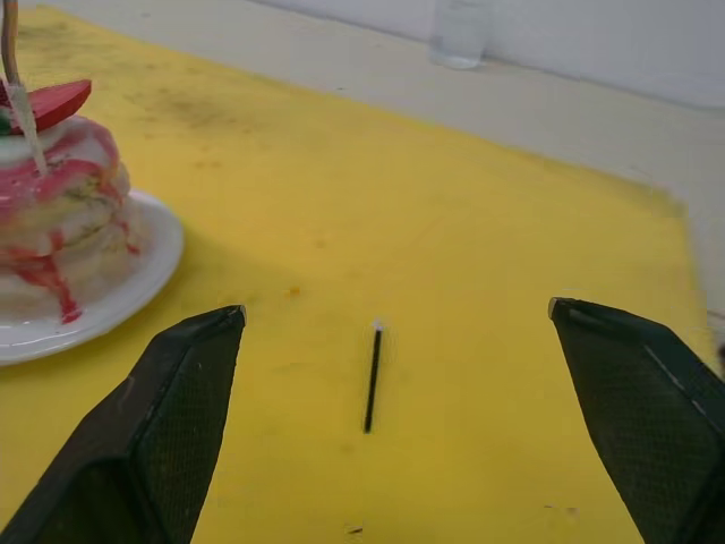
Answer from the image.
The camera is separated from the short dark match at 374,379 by 182mm.
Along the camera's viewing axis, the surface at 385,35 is 544mm out.
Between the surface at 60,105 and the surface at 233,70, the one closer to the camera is the surface at 60,105.
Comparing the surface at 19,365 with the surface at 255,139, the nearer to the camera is the surface at 19,365.
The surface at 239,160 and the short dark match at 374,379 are 192mm apart.
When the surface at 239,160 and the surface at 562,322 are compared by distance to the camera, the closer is the surface at 562,322.
